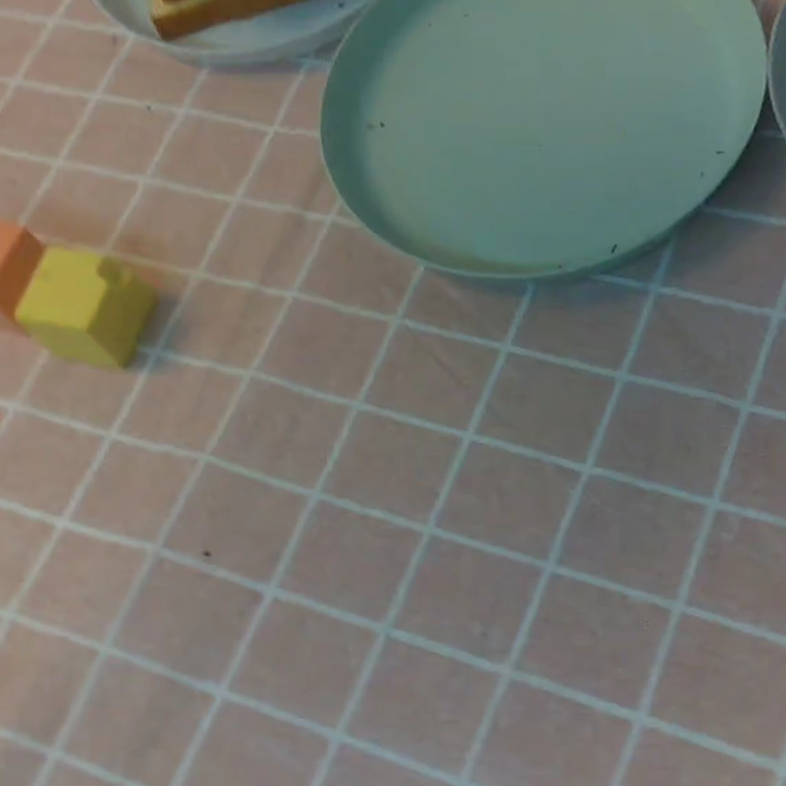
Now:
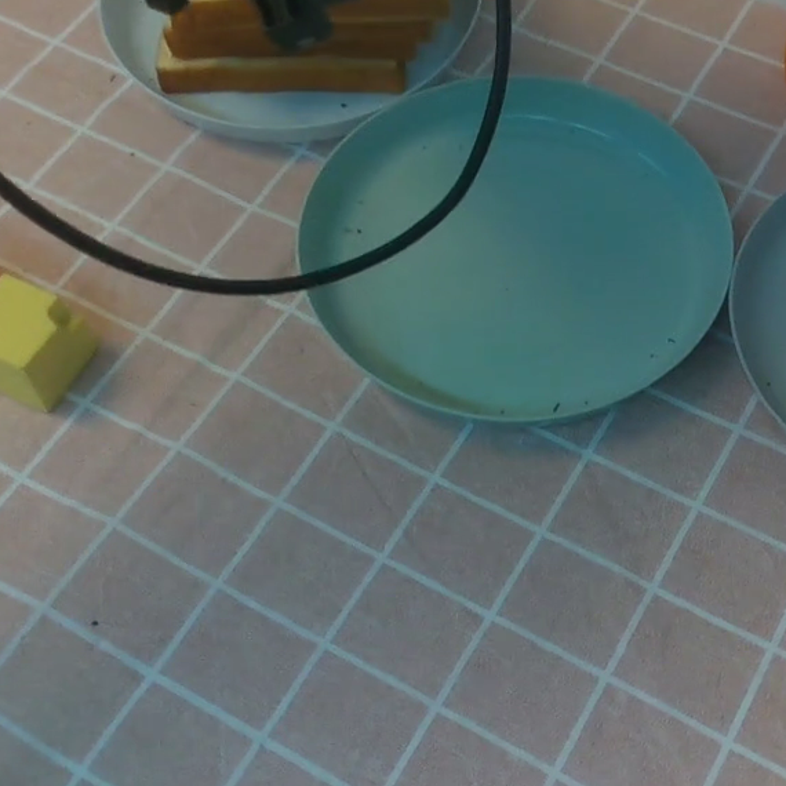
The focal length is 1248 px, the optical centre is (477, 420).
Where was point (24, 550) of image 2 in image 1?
[125, 502]
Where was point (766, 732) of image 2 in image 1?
out of view
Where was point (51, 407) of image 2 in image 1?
[125, 363]
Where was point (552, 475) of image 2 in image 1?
[623, 317]
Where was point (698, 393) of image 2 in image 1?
[758, 199]
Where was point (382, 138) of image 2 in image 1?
[384, 24]
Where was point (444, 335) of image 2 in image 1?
[486, 204]
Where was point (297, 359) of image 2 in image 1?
[347, 264]
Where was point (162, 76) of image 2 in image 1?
[158, 24]
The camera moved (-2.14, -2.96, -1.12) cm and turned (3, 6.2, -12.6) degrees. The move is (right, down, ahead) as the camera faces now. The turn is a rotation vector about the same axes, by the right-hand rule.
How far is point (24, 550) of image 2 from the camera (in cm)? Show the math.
In image 1: (125, 502)
Lens distortion: small
Without the rotation = (125, 502) rotated by (-3, -6.2, 12.6) degrees = (-44, 474)
Parallax in y = 474 - 550 = -76 px
Pixels from centre = 474 - 420 = 54 px
Depth = (focal length * move down - pixels from centre * move ahead) / parallax = (1248 * (-2.96) - 54 * (-1.12)) / (-76) = (-3694.08 - (-60.48)) / (-76) = -3633.6 / (-76) = 47.8 cm
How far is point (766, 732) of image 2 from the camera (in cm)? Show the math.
In image 1: out of view, so can't triangulate
Depth by eye: about 44.1 cm
